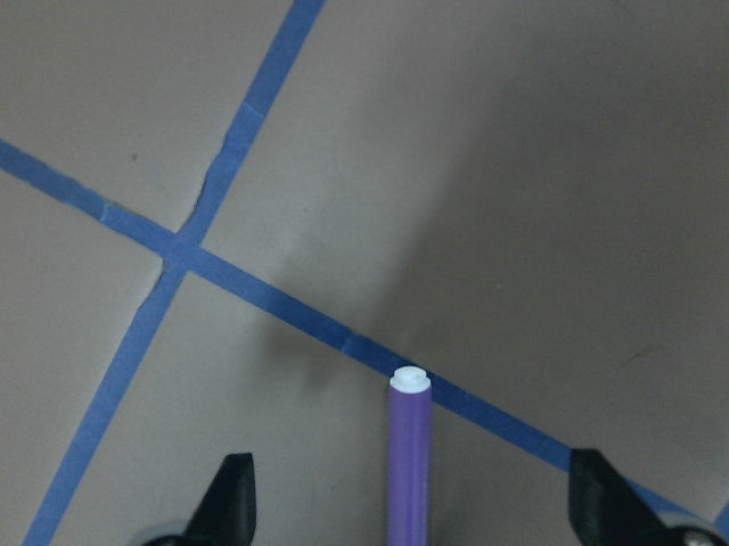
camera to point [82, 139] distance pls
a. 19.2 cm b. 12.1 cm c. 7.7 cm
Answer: a
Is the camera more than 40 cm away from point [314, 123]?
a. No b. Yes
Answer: a
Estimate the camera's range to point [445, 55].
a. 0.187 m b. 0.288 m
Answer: a
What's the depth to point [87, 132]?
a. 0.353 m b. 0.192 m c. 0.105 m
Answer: b
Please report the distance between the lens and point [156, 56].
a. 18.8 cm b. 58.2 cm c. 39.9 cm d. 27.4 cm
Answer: a
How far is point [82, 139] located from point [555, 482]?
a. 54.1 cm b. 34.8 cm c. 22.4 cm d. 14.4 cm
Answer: c
